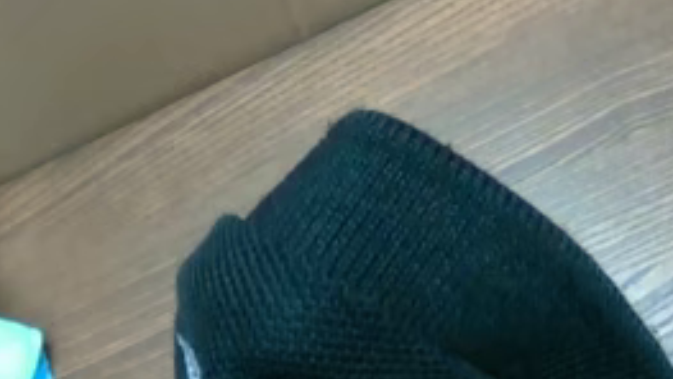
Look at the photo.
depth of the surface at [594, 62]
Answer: 57.8 cm
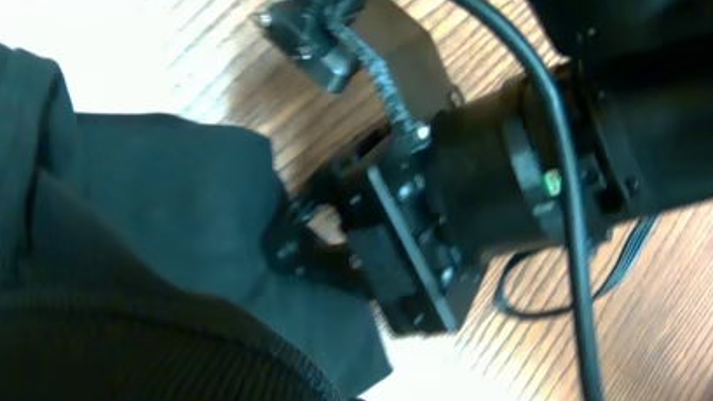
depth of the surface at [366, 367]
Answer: 29.1 cm
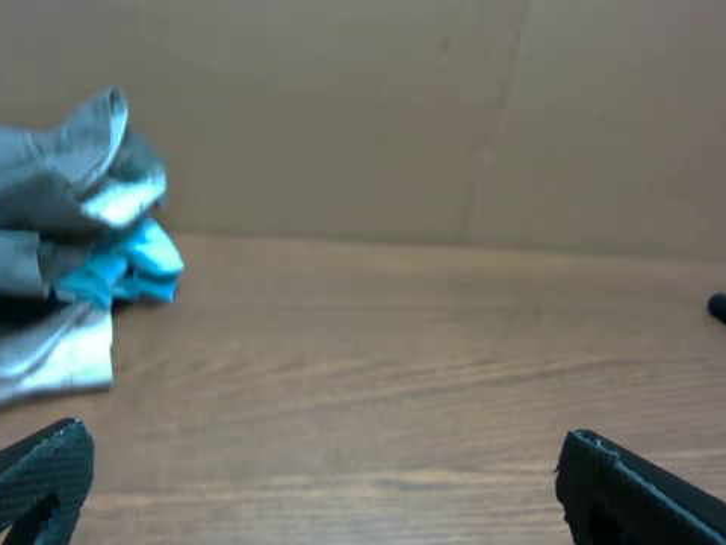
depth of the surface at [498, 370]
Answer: 46.9 cm
